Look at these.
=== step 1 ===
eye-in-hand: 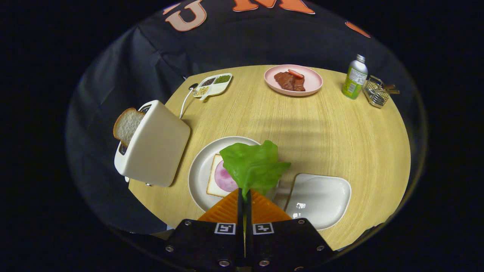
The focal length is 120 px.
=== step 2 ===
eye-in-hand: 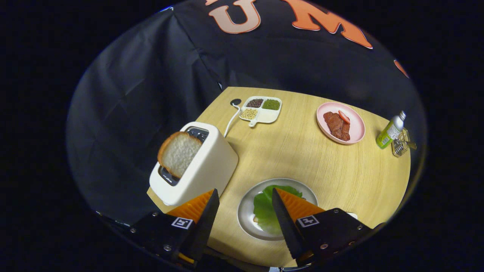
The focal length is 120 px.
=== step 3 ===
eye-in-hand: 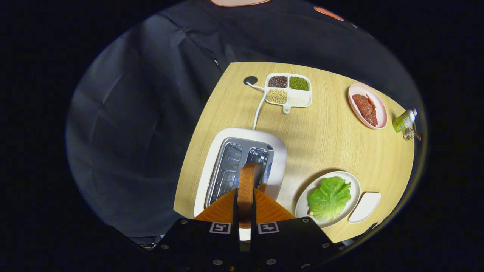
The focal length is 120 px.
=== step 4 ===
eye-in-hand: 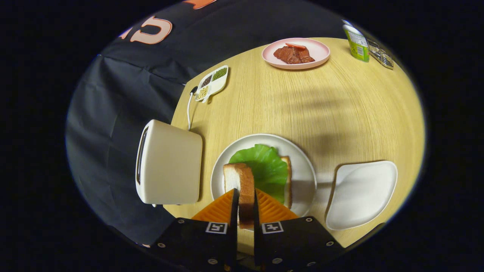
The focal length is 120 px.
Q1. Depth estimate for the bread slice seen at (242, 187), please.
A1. Looks like 11.8 cm.

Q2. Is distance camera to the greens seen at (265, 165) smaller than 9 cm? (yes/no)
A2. No

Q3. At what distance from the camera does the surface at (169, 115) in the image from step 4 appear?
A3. Approximately 85.0 cm.

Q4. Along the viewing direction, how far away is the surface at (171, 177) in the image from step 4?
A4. That's 21.8 cm.

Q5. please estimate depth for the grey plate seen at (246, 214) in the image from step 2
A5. It's 25.6 cm away.

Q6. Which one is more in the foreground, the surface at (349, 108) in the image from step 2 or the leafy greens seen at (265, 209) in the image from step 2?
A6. The leafy greens seen at (265, 209) in the image from step 2 is the nearer one.

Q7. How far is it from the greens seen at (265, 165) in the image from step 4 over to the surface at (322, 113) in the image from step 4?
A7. Estimated: 15.3 cm.

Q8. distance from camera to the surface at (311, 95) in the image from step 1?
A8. Close to 31.9 cm.

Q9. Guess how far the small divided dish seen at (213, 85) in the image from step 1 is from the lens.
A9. About 44.5 cm from the camera.

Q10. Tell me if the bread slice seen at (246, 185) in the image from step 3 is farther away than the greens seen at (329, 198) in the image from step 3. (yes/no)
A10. No

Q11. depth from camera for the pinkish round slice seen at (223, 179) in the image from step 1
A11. That's 23.9 cm.

